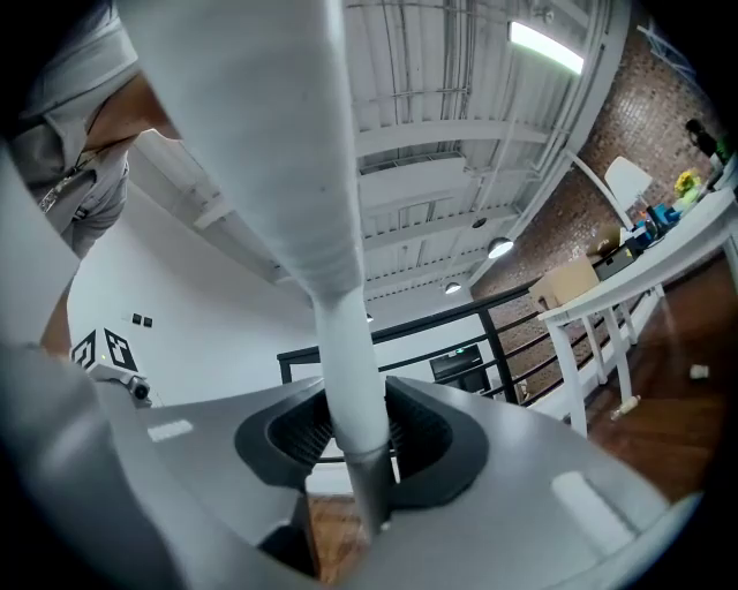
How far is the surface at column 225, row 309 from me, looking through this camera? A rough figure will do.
The depth of the surface at column 225, row 309 is 2.1 m.
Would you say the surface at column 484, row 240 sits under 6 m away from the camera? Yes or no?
Yes.
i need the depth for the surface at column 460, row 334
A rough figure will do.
Relative to the camera, the surface at column 460, row 334 sits at a depth of 5.6 m.
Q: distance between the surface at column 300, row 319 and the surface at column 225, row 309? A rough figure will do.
The distance separating the surface at column 300, row 319 and the surface at column 225, row 309 is roughly 2.2 m.
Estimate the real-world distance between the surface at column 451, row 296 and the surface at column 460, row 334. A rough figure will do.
A straight line from the surface at column 451, row 296 to the surface at column 460, row 334 would be 1.4 m long.
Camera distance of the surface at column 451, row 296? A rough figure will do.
The camera is separated from the surface at column 451, row 296 by 6.0 m.
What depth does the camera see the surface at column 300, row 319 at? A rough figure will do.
The distance from the camera to the surface at column 300, row 319 is 4.2 m.
